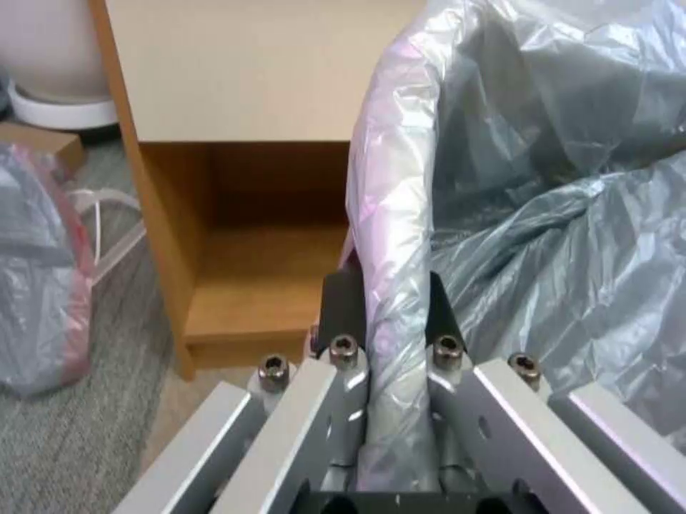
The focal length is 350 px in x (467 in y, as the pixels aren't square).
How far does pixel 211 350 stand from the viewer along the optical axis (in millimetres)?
493

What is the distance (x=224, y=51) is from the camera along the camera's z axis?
0.994ft

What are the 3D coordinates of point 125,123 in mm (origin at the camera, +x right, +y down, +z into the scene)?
(-203, -92, 324)

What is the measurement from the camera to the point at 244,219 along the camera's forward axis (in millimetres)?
643

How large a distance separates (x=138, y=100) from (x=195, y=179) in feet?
0.720

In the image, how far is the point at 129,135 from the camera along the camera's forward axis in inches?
12.99

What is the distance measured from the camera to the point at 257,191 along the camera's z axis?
70.9 centimetres

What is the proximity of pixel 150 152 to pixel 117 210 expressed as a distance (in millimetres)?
470

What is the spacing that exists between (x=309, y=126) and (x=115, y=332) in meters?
0.425

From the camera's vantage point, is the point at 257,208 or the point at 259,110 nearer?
the point at 259,110

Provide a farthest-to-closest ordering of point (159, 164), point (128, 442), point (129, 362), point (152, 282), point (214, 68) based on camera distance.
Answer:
point (152, 282) > point (129, 362) > point (128, 442) > point (159, 164) > point (214, 68)

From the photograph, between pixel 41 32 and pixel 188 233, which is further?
pixel 41 32

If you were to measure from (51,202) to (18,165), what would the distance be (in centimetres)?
9.9

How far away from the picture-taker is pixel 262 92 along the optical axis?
0.324 meters

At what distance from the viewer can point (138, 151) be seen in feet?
1.109

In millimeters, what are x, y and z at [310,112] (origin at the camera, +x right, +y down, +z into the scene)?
(-32, -104, 339)

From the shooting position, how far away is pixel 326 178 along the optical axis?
0.725 m

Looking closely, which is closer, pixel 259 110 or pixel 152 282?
pixel 259 110

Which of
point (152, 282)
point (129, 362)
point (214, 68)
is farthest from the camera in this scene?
point (152, 282)

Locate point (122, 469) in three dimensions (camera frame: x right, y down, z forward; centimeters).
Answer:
(-26.8, 19.6, 42.2)

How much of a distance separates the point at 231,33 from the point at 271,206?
1.281 feet

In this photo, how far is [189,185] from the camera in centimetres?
49.2

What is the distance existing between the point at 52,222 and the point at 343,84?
17.33 inches
